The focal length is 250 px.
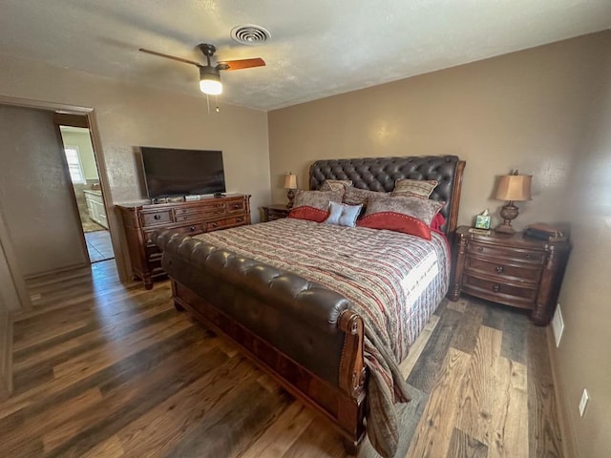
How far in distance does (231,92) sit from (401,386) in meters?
3.77

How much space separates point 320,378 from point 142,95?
3722 mm

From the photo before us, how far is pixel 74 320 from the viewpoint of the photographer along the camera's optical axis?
239 centimetres

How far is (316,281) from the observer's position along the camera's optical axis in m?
1.46

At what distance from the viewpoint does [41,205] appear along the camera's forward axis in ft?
11.4

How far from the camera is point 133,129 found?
3123 millimetres

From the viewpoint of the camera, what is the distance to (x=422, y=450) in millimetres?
1259

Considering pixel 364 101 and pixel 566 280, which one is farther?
pixel 364 101

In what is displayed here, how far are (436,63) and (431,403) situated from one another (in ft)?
9.91

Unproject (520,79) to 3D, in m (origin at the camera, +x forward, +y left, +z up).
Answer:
(2.34, -2.01, 1.39)

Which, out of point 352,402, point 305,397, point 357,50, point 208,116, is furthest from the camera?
point 208,116

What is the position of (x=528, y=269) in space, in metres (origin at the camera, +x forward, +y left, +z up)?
(2.24, -1.99, -0.36)

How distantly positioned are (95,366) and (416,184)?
3.31m

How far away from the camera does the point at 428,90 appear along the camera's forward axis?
286 centimetres

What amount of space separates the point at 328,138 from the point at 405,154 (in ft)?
3.96

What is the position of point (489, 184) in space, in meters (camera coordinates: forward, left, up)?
(2.64, -1.93, 0.47)

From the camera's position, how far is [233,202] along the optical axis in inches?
150

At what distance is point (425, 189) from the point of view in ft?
9.11

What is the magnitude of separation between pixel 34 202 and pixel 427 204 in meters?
5.00

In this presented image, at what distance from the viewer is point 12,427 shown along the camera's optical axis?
4.55 feet

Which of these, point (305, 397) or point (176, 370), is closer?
point (305, 397)

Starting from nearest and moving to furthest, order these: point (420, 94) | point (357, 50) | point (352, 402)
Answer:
point (352, 402), point (357, 50), point (420, 94)

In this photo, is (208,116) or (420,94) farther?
(208,116)
